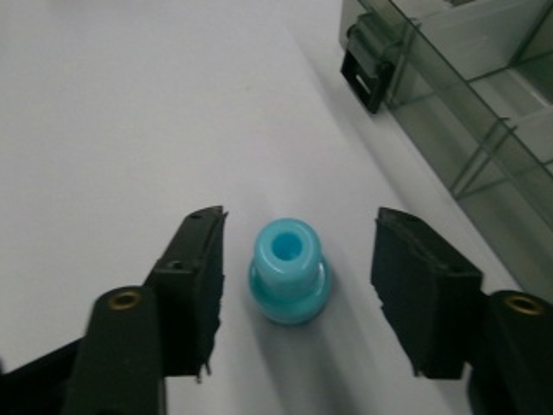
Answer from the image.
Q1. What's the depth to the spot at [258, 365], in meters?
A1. It's about 0.119m away.

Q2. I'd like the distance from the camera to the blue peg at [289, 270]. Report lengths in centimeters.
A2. It's 9.5cm away.

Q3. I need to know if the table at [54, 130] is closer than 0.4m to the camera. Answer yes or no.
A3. yes

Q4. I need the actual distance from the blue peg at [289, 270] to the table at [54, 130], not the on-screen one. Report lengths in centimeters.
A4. Looks like 13.9cm.

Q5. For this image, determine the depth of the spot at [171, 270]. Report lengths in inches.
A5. Estimated at 2.6in.

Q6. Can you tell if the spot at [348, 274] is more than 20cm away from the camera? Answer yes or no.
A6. no

